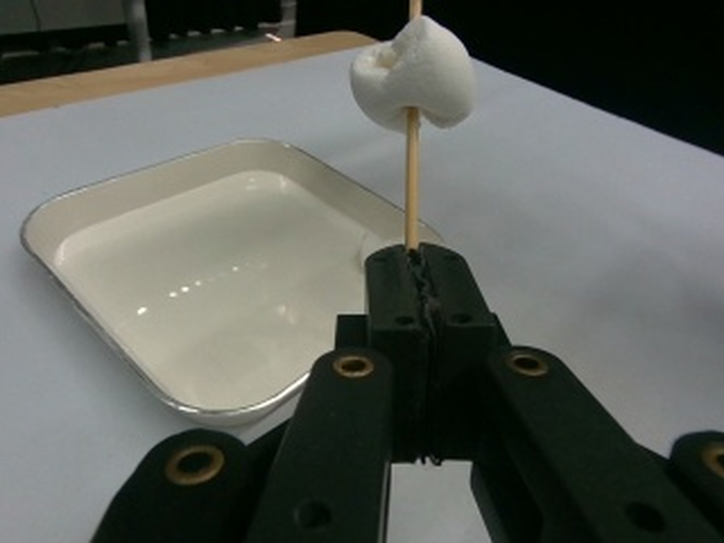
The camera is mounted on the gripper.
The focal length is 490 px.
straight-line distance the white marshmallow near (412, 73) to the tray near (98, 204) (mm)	181
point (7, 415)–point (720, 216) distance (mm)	426
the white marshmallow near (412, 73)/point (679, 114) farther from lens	point (679, 114)
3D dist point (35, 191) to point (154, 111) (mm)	112
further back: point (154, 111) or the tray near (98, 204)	point (154, 111)
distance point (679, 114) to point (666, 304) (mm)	599
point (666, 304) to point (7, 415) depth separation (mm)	98
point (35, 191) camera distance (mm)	257
